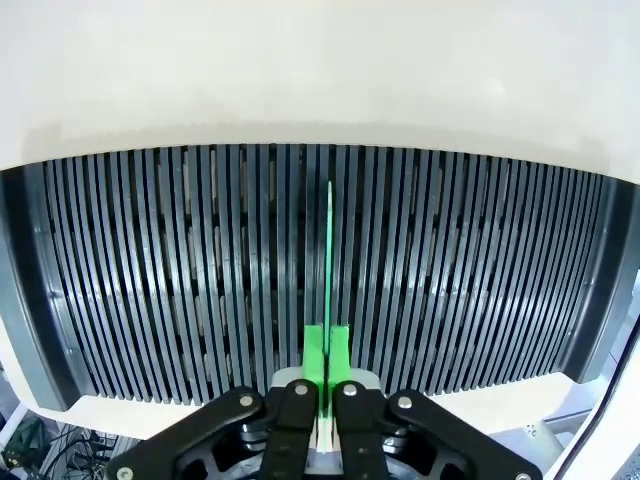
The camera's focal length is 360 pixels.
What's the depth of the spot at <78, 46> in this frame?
6.5 in
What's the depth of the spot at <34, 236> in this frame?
6.9 in
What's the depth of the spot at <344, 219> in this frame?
8.0 in
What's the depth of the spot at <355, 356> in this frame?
9.1 in
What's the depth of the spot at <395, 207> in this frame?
7.9 in
